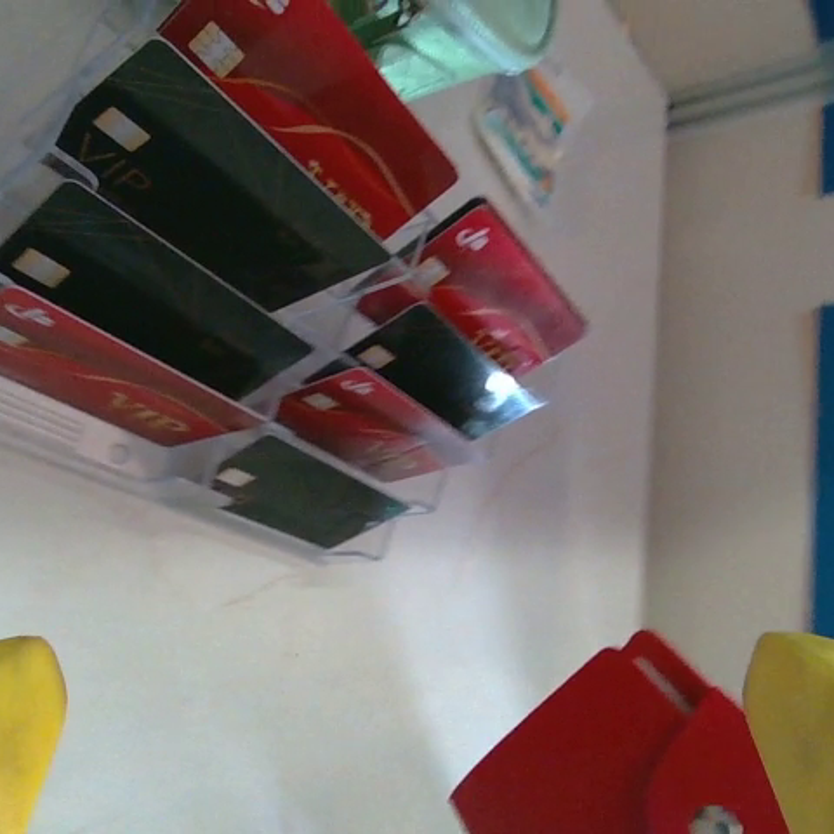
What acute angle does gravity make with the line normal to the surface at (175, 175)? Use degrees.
72
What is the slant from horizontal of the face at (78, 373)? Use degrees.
80
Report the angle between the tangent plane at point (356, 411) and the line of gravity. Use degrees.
17
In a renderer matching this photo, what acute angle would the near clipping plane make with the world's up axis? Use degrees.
37
